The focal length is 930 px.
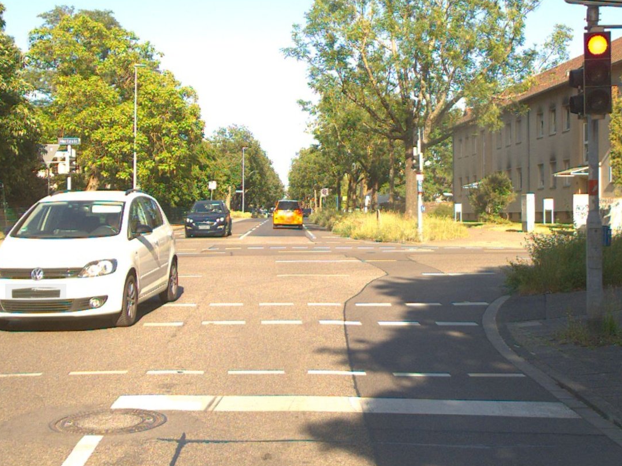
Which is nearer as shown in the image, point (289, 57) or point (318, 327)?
point (318, 327)

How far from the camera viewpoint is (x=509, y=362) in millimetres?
8848

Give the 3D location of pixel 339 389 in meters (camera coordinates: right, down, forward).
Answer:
(0.23, 1.20, 7.52)

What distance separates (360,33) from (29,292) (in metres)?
26.8

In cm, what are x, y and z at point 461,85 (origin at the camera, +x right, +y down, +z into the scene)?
(584, -548, 3608)

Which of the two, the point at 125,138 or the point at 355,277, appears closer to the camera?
the point at 355,277

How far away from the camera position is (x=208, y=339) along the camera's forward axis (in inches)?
391

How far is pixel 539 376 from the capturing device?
816 centimetres

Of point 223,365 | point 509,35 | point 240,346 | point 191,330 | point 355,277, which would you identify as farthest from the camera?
point 509,35

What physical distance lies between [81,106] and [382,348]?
163 feet

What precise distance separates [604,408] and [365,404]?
1.78 meters

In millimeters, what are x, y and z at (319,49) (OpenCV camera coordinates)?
(352, -7312, 38658)

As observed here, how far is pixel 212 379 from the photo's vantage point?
25.7 feet

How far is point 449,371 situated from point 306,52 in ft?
102

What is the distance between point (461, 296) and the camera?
555 inches

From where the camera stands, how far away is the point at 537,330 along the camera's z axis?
10.5 meters

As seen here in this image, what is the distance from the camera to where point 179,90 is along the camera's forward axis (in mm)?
52111

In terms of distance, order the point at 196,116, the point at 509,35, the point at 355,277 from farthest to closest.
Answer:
the point at 196,116 → the point at 509,35 → the point at 355,277

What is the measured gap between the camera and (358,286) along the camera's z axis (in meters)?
15.7

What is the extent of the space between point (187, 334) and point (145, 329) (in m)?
0.95

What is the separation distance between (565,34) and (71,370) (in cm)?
3290

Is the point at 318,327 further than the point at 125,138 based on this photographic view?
No

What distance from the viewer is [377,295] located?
14.5 m
